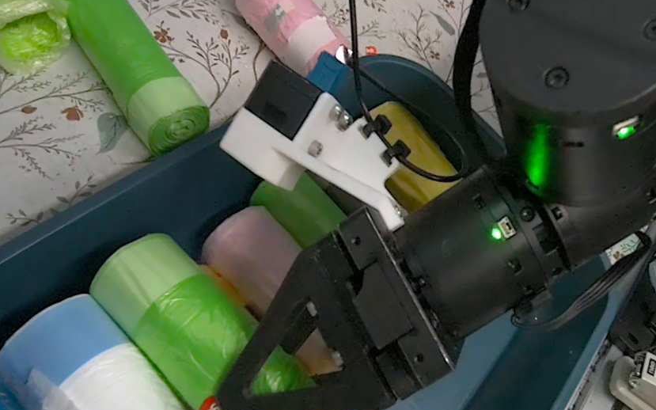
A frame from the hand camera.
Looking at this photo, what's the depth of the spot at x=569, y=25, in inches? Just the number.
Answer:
5.4
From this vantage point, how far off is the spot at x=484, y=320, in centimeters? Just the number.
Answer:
20.4
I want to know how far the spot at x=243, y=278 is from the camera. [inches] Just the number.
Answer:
12.3
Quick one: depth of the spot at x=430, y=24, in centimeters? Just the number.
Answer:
55.5
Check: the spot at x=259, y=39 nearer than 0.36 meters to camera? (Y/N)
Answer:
N
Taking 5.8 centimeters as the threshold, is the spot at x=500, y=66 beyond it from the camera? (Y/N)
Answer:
Y
